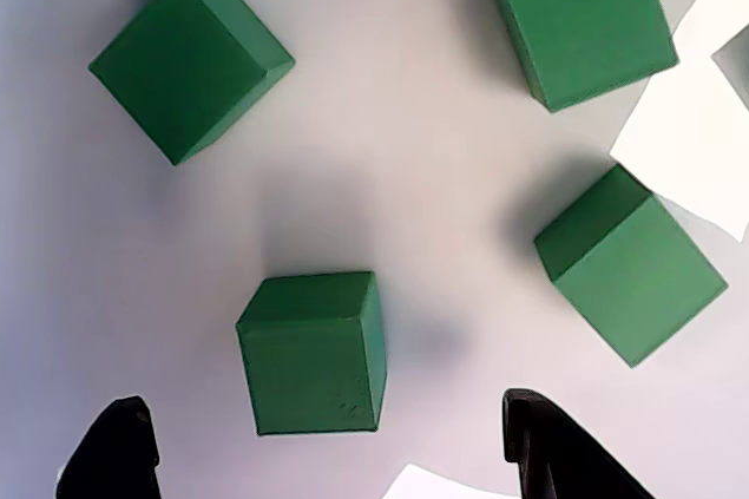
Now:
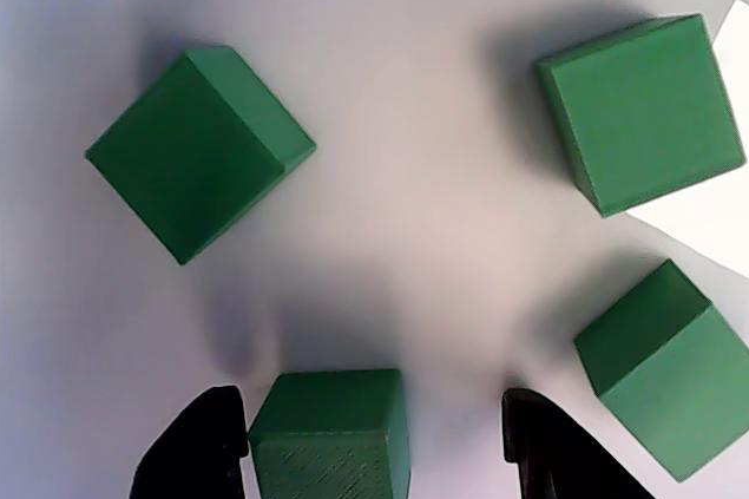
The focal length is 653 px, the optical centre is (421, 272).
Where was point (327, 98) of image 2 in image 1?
[308, 26]
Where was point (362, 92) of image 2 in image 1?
[339, 20]
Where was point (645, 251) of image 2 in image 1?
[596, 158]
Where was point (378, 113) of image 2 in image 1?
[353, 38]
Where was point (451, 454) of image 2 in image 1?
[425, 356]
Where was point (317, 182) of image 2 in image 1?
[299, 100]
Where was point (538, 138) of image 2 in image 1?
[496, 56]
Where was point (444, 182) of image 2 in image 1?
[412, 96]
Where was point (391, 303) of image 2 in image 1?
[366, 208]
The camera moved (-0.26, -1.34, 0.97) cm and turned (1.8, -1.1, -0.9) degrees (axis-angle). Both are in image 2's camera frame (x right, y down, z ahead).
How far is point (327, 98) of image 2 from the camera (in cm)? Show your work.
In image 1: (308, 26)
Lens distortion: too large to triangulate
Depth by eye ≈ 10.0 cm
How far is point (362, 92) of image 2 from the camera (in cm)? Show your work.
In image 1: (339, 20)
Lens distortion: too large to triangulate
Depth by eye ≈ 10.0 cm
